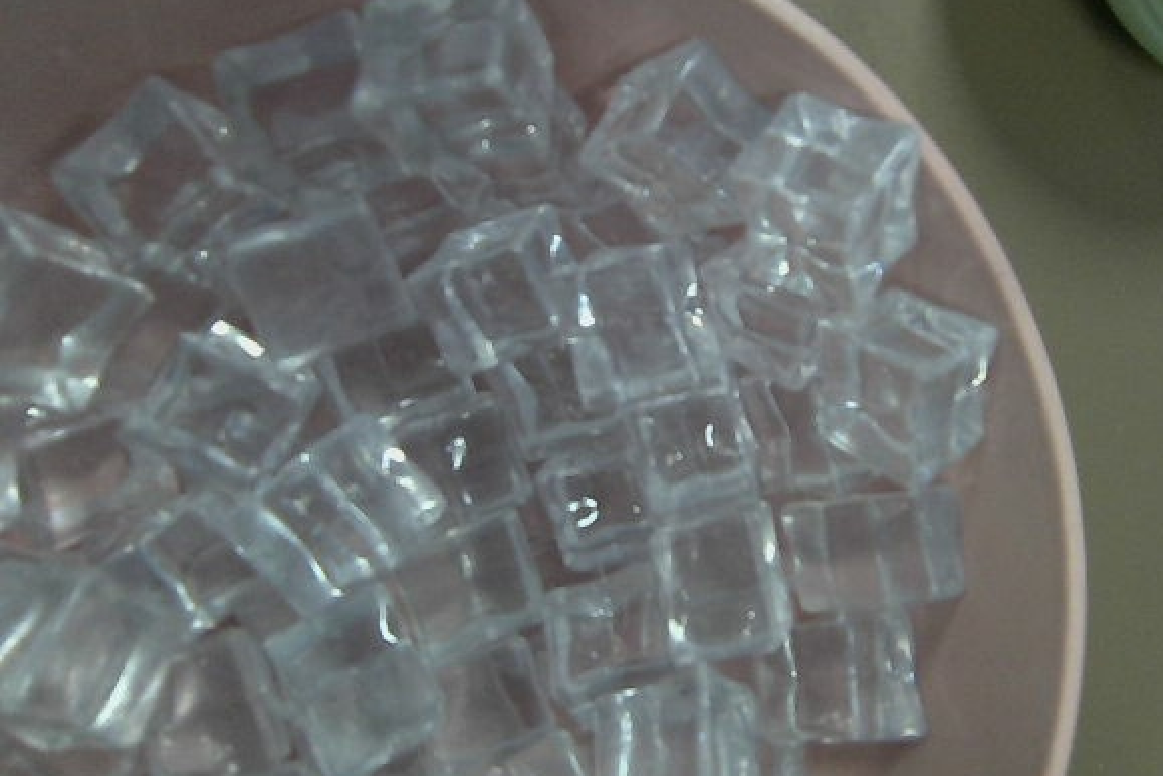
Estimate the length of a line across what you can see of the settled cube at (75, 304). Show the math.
True size ≈ 2.8 cm
Endpoints: (75, 236), (75, 411)
Size in the image = 411 − 236 = 175 px
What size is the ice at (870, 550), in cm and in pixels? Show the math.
True size ≈ 2.9 cm
Endpoints: (791, 560), (958, 541)
Size in the image = √((958 − 791)² + (560 − 541)²) = 168 px
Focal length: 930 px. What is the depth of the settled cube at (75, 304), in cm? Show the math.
Distance = focal length × true size ÷ size in the image = 930 × 2.8 ÷ 175 = 14.9 cm
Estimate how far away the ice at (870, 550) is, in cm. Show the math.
Distance = focal length × true size ÷ size in the image = 930 × 2.9 ÷ 168 = 16.1 cm
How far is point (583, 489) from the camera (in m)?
0.168
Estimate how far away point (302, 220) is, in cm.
14.9
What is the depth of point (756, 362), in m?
0.162
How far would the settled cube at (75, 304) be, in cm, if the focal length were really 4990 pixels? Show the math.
Distance = focal length × true size ÷ size in the image = 4990 × 2.8 ÷ 175 = 79.8 cm
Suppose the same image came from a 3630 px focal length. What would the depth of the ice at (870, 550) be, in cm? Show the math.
Distance = focal length × true size ÷ size in the image = 3630 × 2.9 ÷ 168 = 62.7 cm
